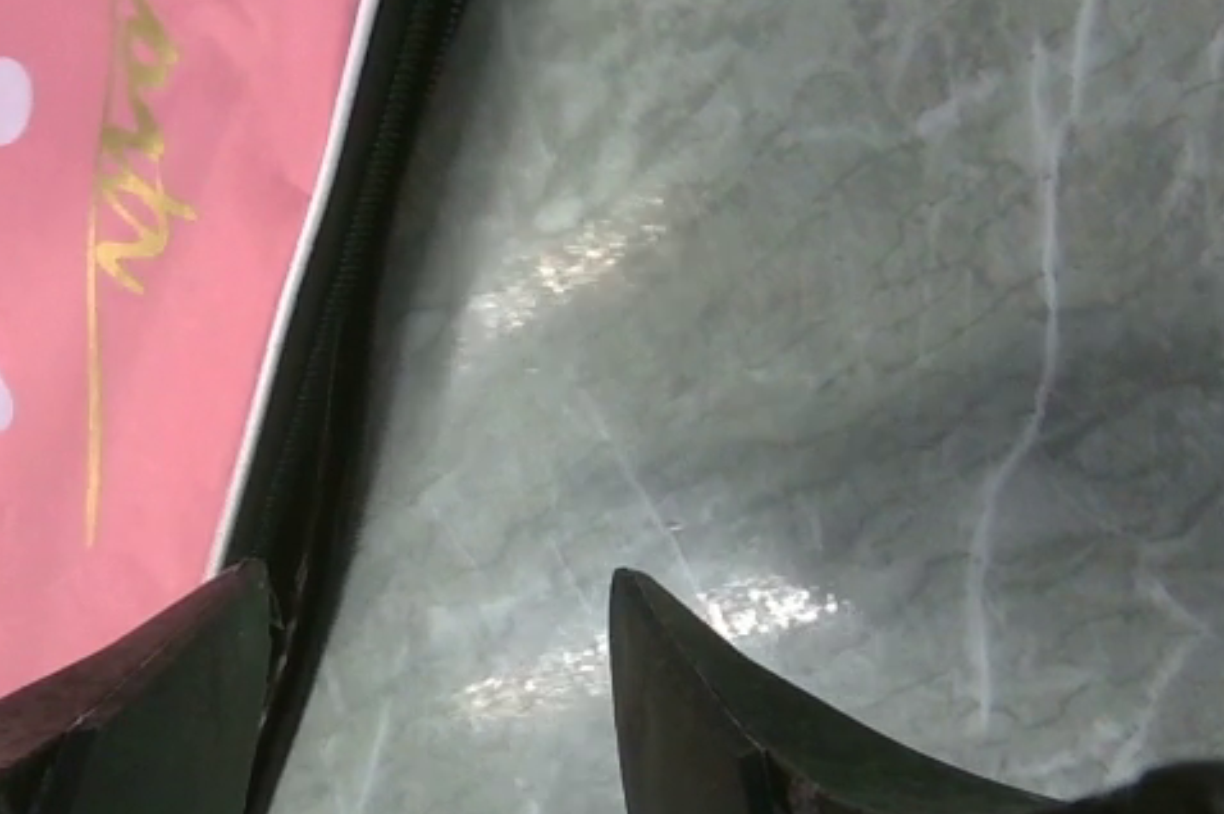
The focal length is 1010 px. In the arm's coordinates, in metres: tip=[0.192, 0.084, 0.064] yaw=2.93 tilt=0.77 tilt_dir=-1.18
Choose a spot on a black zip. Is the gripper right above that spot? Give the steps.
Black zip: pixel (306, 485)
Where the gripper would land: (590, 491)
Offset right in the image ≈ -0.062 m
Offset up in the image ≈ -0.004 m
Image right, in the arm's axes = (cos(yaw), sin(yaw)) = (cos(2.93), sin(2.93)) = (-0.978, 0.210)
Image up, in the arm's axes = (-sin(yaw), cos(yaw)) = (-0.210, -0.978)
Move = offset right · image right + offset up · image up = -0.062 · (-0.978, 0.210) + (-0.004) · (-0.210, -0.978) = (0.061, -0.009) m
New position = tip + move = (0.192, 0.084) + (0.061, -0.009) = (0.253, 0.075) m
Distance to move = √(0.061² + (-0.009)²) = 0.062 m
Lined up (within 0.02 m)? 0.062 ≥ 0.02, so no
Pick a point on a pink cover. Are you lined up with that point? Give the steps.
Pink cover: pixel (32, 93)
Where the gripper would land: (590, 491)
Offset right in the image ≈ -0.105 m
Offset up in the image ≈ 0.078 m
Image right, in the arm's axes = (cos(yaw), sin(yaw)) = (cos(2.93), sin(2.93)) = (-0.978, 0.210)
Image up, in the arm's axes = (-sin(yaw), cos(yaw)) = (-0.210, -0.978)
Move = offset right · image right + offset up · image up = -0.105 · (-0.978, 0.210) + 0.078 · (-0.210, -0.978) = (0.086, -0.098) m
New position = tip + move = (0.192, 0.084) + (0.086, -0.098) = (0.278, -0.014) m
Distance to move = √(0.086² + (-0.098)²) = 0.130 m
Lined up (within 0.02 m)? 0.130 ≥ 0.02, so no
